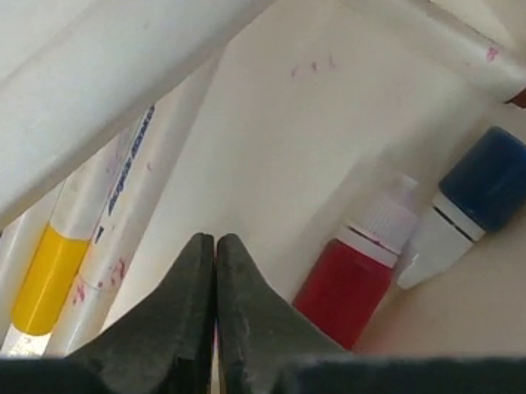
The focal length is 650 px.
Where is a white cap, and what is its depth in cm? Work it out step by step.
Location: (385, 219)
Opposite edges: (372, 240), (410, 178)
Size in the image = √((410 − 372)² + (240 − 178)²) = 73 px
Real size ≈ 2.0 cm
Distance from the camera = focal length × real size / size in the image = 650 × 2.0 / 73 = 17.8 cm
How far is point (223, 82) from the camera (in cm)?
18.5
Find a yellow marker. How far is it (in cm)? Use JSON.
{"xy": [92, 182], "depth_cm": 17.5}
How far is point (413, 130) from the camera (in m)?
0.187
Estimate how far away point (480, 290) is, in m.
0.161
